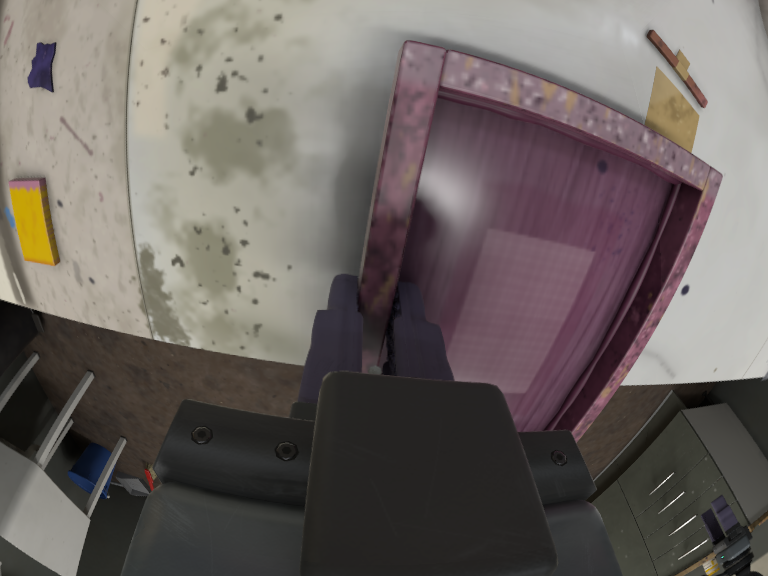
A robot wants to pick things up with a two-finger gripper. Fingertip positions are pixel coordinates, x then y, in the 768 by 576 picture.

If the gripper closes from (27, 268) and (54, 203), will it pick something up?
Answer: No

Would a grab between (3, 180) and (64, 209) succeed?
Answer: Yes

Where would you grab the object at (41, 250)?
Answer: [[12, 218], [61, 222]]

